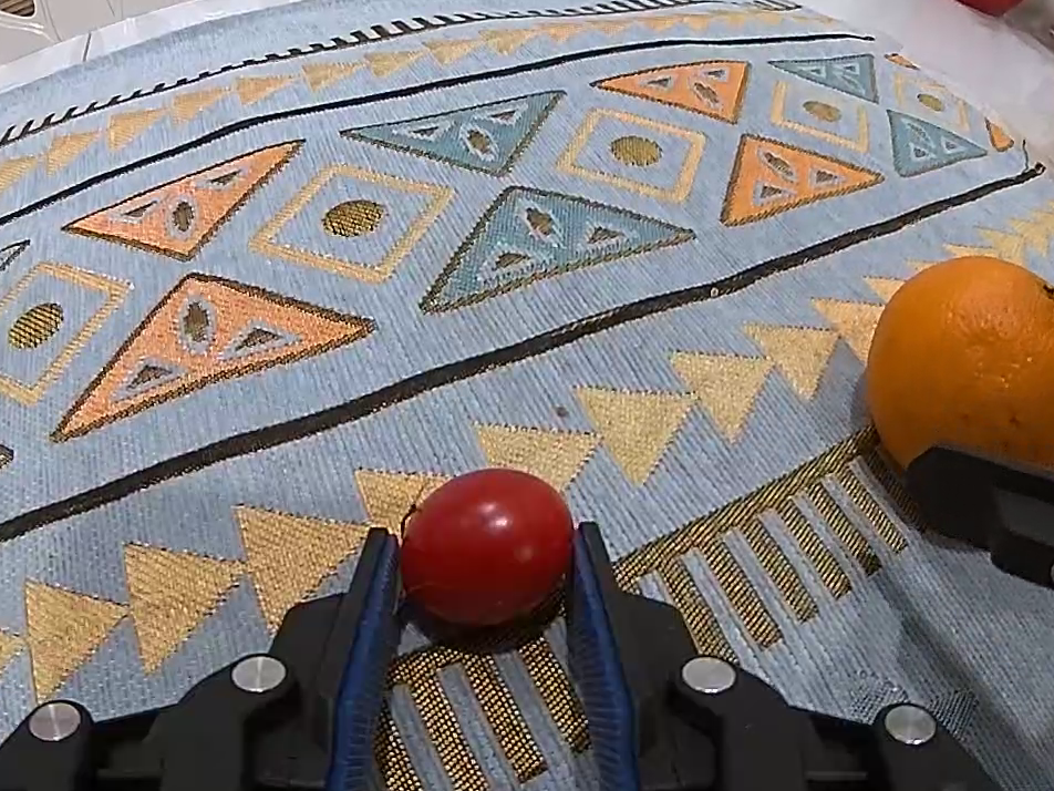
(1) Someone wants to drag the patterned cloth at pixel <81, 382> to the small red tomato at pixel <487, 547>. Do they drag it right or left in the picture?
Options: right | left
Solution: right
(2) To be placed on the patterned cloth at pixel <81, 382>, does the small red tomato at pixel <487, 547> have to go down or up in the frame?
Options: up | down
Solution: up
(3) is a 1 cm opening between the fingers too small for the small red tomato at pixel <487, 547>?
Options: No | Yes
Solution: Yes
